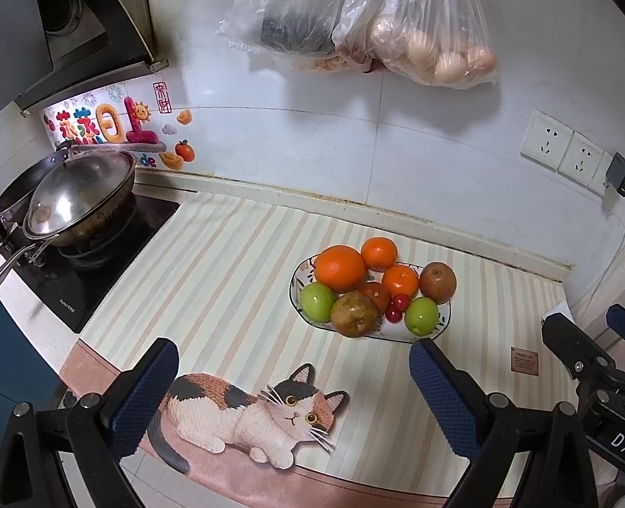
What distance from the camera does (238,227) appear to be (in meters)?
0.600

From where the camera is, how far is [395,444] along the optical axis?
0.322 meters

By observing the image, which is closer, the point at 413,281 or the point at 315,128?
the point at 413,281

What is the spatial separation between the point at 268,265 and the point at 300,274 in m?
0.077

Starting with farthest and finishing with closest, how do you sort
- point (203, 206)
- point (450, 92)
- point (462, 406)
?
point (203, 206) → point (450, 92) → point (462, 406)

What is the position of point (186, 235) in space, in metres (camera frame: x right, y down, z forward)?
(-0.277, -0.041, 0.582)

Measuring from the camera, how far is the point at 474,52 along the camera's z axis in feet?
0.809

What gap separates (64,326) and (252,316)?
417mm

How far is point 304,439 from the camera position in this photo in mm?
329

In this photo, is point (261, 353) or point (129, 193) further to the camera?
point (129, 193)

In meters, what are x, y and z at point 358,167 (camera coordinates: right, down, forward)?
(0.090, -0.166, 0.525)

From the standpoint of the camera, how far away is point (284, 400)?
368mm

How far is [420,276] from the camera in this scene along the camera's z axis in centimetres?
44.7

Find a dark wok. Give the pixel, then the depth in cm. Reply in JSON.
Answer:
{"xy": [102, 221], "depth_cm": 45.7}

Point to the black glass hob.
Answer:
[106,267]

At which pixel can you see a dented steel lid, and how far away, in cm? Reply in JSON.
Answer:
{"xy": [80, 195], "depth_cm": 41.4}

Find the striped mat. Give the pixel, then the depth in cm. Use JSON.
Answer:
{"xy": [217, 276], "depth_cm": 51.1}

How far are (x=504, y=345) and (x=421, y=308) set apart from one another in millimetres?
205

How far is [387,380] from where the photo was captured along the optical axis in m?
0.390

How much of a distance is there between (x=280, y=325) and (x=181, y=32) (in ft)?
1.921

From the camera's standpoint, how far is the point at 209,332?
0.436 meters
